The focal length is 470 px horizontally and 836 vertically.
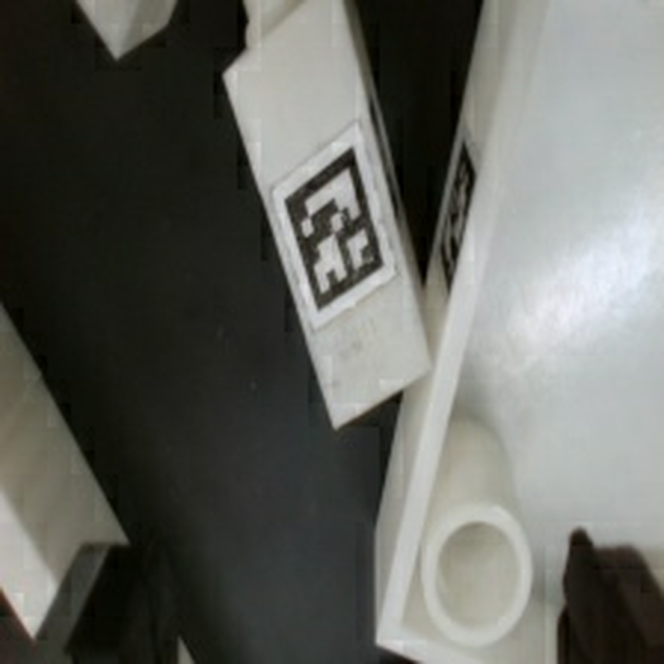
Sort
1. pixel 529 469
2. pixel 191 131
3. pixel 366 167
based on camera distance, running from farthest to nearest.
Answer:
pixel 529 469 → pixel 191 131 → pixel 366 167

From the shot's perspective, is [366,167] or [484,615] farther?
[484,615]

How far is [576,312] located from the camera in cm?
15.2

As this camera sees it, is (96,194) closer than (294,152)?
No

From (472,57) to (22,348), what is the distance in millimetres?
164

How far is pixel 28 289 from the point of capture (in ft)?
0.54

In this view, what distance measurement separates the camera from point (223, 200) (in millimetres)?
151

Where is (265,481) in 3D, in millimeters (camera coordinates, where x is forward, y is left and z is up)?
(178, 27, -33)

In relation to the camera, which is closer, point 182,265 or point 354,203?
point 354,203

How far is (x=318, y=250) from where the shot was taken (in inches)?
4.79

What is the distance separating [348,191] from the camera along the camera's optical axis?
0.384ft

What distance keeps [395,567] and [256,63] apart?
92 millimetres

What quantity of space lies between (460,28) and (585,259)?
0.188 feet

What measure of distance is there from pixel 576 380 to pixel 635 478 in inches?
1.29

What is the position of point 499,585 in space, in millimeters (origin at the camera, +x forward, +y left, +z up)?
(155, -54, -48)

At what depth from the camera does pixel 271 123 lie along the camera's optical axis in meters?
0.11

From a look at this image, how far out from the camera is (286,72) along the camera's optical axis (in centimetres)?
11.1

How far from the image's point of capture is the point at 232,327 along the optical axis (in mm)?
163

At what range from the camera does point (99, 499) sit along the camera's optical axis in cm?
18.1

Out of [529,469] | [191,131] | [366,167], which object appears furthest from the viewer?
[529,469]

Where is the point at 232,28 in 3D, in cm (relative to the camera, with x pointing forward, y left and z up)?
(13.8, 3.0, 4.9)

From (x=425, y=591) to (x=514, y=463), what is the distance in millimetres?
44
